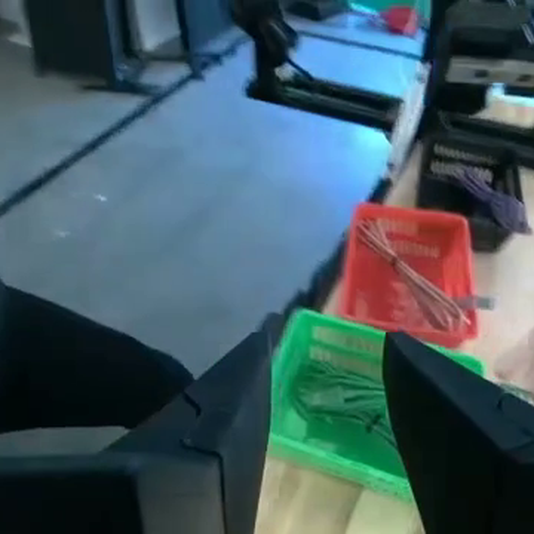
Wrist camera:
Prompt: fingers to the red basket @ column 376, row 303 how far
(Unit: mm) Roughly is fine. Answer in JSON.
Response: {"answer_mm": 364}

